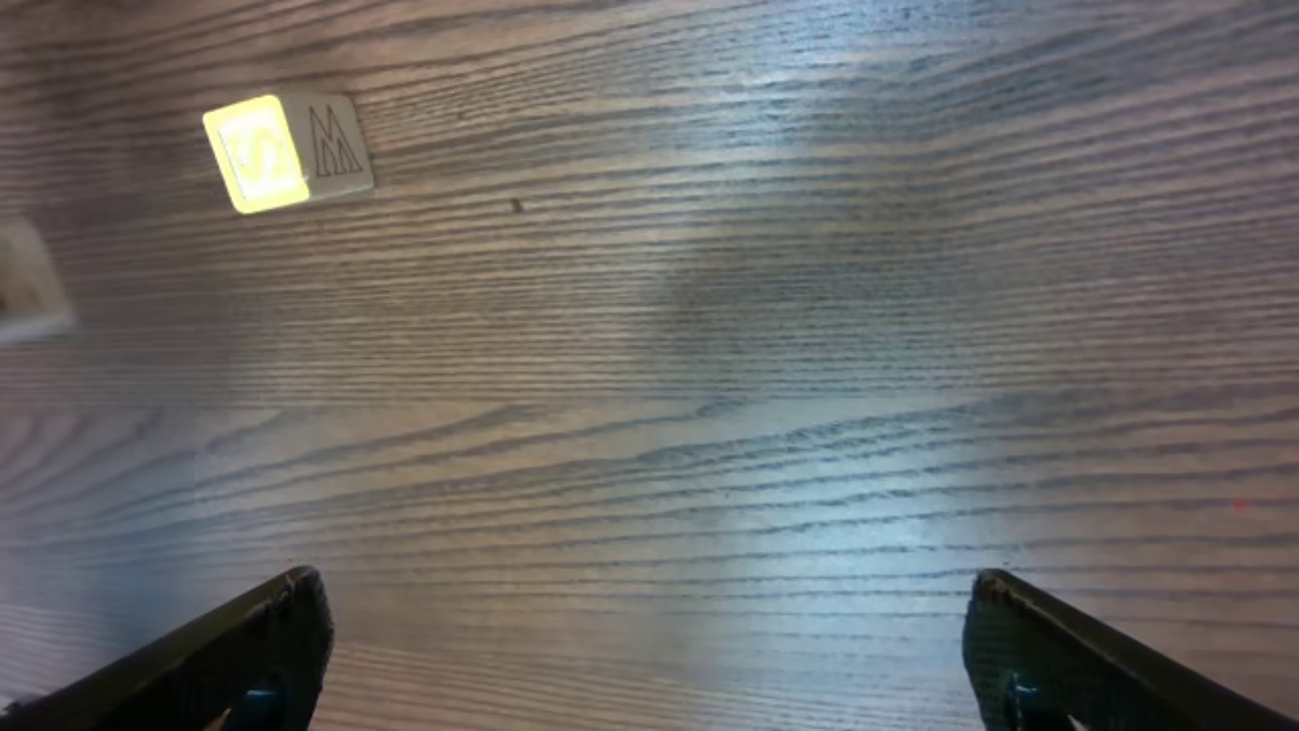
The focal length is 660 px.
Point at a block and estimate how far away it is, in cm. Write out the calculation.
Pixel: (287, 141)
Opposite edges: (277, 95), (299, 202)
Apparent span = √((299 − 277)² + (202 − 95)²) = 109 px
Actual span ≈ 2.9 cm
Distance from the camera = focal length × actual span ÷ apparent span = 660 × 2.9 ÷ 109 = 17.6 cm
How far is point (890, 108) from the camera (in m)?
0.167
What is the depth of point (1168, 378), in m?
0.171
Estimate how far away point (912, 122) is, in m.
0.167
